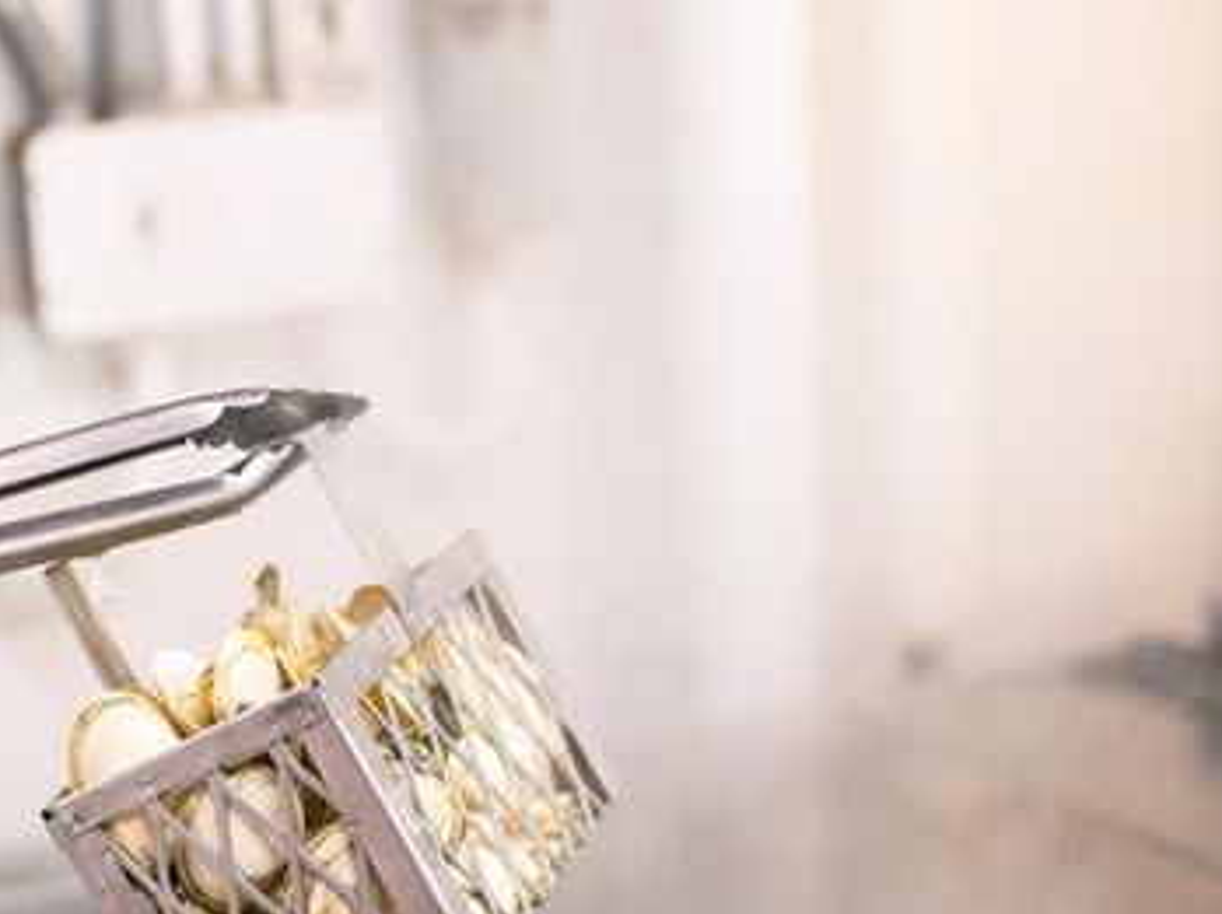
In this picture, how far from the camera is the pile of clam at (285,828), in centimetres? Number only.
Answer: 100.2
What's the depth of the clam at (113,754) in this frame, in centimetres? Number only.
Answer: 105.2
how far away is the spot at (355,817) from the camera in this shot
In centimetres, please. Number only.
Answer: 98.9
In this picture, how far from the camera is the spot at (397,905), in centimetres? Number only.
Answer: 99.1
